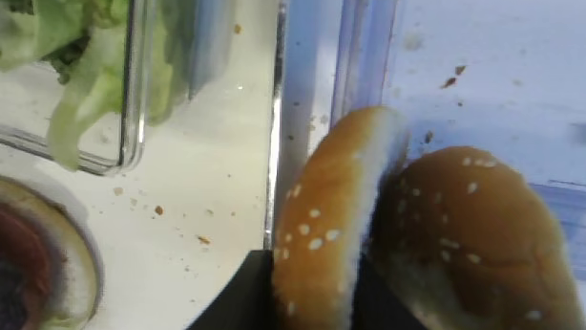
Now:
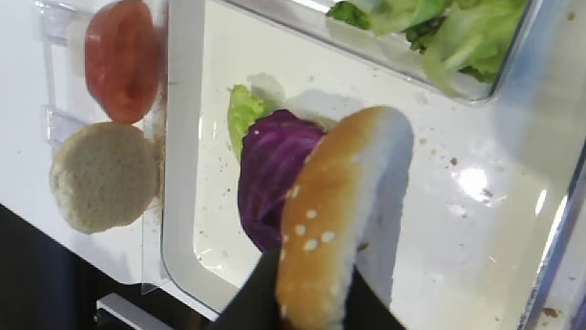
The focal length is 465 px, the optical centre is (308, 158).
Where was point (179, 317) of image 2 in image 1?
out of view
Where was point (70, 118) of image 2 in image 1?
out of view
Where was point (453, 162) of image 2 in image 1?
[158, 210]
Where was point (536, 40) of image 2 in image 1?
[208, 60]
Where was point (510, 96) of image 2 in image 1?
[197, 128]
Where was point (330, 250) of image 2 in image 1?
moved
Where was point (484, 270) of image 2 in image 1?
hidden
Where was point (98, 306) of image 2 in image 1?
out of view
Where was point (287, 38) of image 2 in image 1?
out of view
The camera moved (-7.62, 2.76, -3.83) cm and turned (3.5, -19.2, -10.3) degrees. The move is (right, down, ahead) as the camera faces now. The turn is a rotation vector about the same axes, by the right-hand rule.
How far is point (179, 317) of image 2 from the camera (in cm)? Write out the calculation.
In image 1: out of view, so can't triangulate
Depth by eye ≈ 50.8 cm
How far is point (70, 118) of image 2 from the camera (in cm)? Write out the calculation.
In image 1: out of view, so can't triangulate
Depth by eye ≈ 44.6 cm
